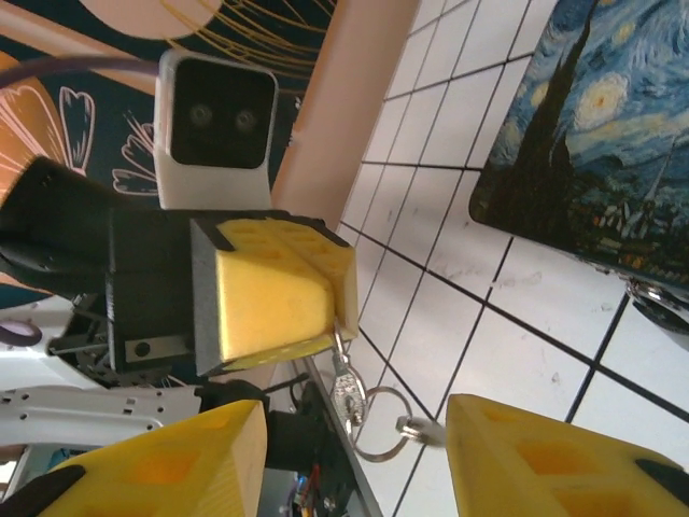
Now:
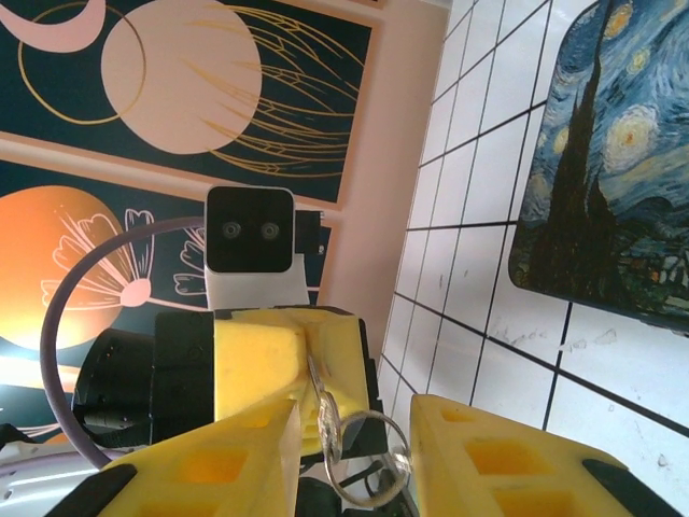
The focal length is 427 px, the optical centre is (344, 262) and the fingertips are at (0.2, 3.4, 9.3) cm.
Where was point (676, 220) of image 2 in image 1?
[623, 176]
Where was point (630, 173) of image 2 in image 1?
[594, 132]
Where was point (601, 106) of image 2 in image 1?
[582, 67]
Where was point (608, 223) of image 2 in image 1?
[567, 173]
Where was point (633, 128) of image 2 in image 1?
[606, 93]
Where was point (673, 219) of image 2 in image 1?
[621, 175]
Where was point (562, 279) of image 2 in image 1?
[517, 217]
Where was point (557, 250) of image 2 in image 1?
[517, 192]
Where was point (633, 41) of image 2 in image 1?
[624, 12]
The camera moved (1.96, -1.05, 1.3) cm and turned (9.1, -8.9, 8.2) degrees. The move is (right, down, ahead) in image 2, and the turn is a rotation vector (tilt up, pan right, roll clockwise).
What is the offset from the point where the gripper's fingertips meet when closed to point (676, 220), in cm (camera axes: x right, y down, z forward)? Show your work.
In image 1: (623, 176)
Lens distortion: small
Without the rotation = (623, 176) rotated by (-9.1, 8.9, -8.2) degrees = (706, 191)
Shift in x = 706 - 676 = 30 px
Pixels from centre = 706 - 344 = 362 px
Depth = (focal length × move right - pixels from centre × move ahead) / shift = (427 × 1.96 - 362 × 1.3) / 30 = (836.92 - 470.6) / 30 = 366.32 / 30 = 12.2 cm
Right of the camera = (x - centre x) × depth / focal length = (676 - 344) × 12.2 / 427 = 9.5 cm
Down from the camera = (y - centre y) × depth / focal length = (220 - 262) × 12.2 / 427 = -1.2 cm
Offset = (right, down, depth) - fingertips = (9.5, -1.2, 12.2) - (0.2, 3.4, 9.3) = (9.3, -4.6, 2.9) cm
If I closed now, would that point be between the fingertips? no
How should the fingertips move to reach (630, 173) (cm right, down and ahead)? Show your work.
In image 1: (594, 132)
Lens distortion: small
Without the rotation = (594, 132) rotated by (-9.1, 8.9, -8.2) degrees = (660, 153)
Shift in x = 660 - 630 = 30 px
Pixels from centre = 660 - 344 = 316 px
Depth = (focal length × move right - pixels from centre × move ahead) / shift = (427 × 1.96 - 316 × 1.3) / 30 = (836.92 - 410.8) / 30 = 426.12 / 30 = 14.2 cm
Right of the camera ≈ 9.7 cm
Down from the camera ≈ -3.0 cm
Offset = (right, down, depth) - fingertips = (9.7, -3.0, 14.2) - (0.2, 3.4, 9.3) = (9.5, -6.4, 4.9) cm
If I closed now, would that point be between the fingertips? no
